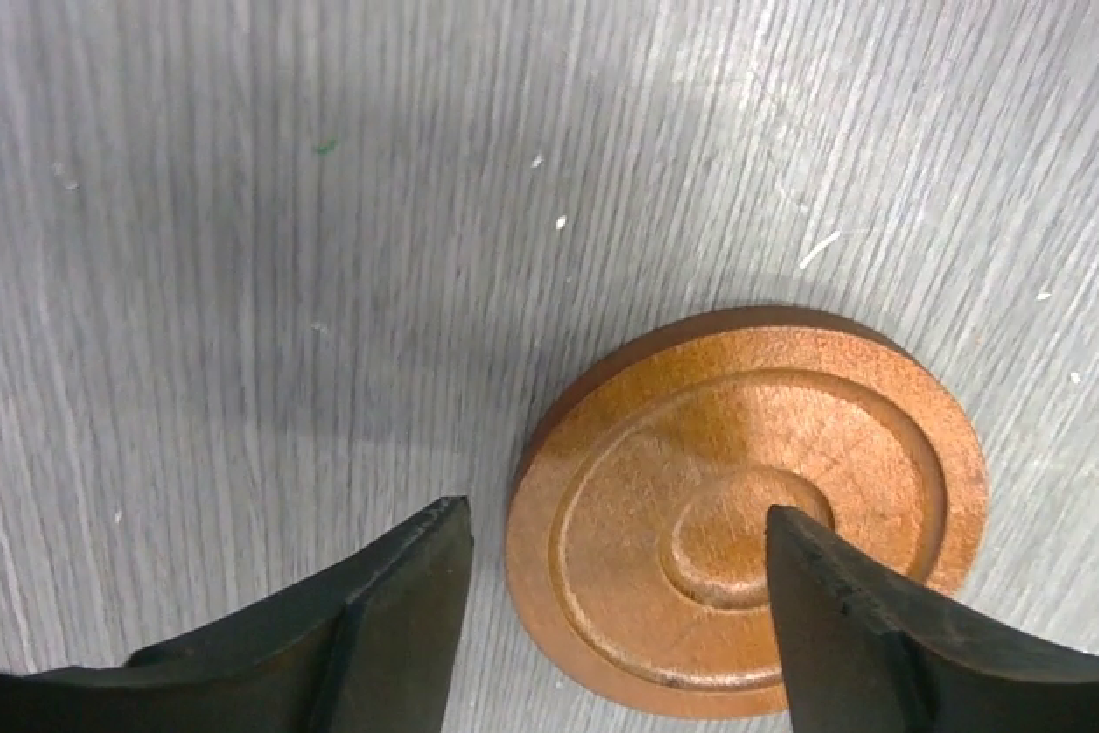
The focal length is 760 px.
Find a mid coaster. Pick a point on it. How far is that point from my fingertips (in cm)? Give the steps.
Where the fingertips would meet: at (615, 515), depth: about 14.9 cm
Mid coaster: at (760, 410), depth: about 15.7 cm
Ahead = object depth - fingertip depth = 15.7 - 14.9 = 0.8 cm
Right of the fingertips: about 3.0 cm
Down from the fingertips: about -2.1 cm
Total distance = sqrt(ahead^2 + right^2 + down^2) = sqrt(0.8^2 + 3.0^2 + (-2.1)^2) = 3.7 cm
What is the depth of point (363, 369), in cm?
15.2
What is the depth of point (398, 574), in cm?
10.3
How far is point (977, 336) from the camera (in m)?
0.163
